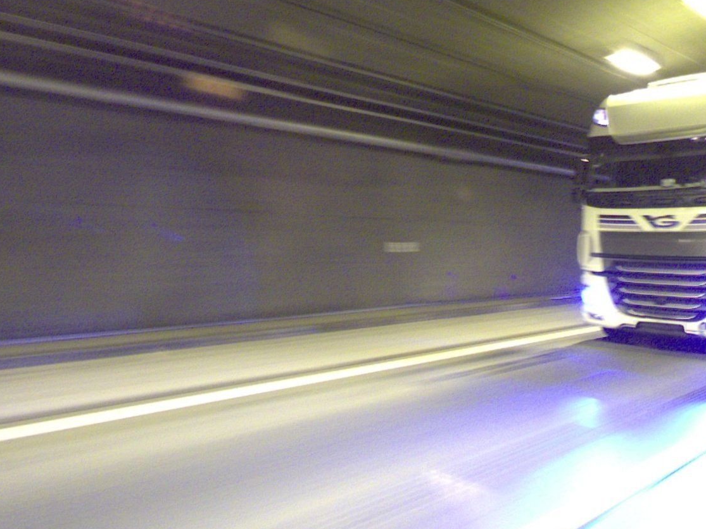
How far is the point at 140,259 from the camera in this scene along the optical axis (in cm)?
955

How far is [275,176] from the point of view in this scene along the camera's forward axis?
1145 cm

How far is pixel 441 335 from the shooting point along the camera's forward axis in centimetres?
1053

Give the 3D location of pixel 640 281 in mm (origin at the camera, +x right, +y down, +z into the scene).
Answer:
(4220, 227, 9726)

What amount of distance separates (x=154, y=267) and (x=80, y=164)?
1.89 metres

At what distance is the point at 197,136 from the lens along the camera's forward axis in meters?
10.3

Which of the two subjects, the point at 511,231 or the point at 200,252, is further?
the point at 511,231

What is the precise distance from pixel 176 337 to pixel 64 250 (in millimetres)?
2008

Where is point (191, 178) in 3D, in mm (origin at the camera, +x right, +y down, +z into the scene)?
(-2677, -1361, 10147)

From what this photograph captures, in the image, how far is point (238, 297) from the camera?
10835mm

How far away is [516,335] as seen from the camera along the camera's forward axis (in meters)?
10.5

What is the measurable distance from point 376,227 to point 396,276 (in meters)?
1.17

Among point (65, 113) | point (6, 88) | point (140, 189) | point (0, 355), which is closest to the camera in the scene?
point (0, 355)

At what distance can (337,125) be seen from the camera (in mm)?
12138

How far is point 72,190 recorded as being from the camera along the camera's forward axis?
878 cm

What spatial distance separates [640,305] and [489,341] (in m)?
2.21

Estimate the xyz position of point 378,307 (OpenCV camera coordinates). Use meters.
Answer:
(0.53, 0.87, 13.40)

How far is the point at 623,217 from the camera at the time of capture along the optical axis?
9.75 m

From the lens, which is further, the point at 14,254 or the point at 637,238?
the point at 637,238

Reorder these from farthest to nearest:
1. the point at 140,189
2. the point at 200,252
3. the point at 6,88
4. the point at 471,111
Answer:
the point at 471,111 > the point at 200,252 > the point at 140,189 > the point at 6,88

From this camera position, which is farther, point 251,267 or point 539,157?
point 539,157

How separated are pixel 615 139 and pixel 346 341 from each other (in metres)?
5.08

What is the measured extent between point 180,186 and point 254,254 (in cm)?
186
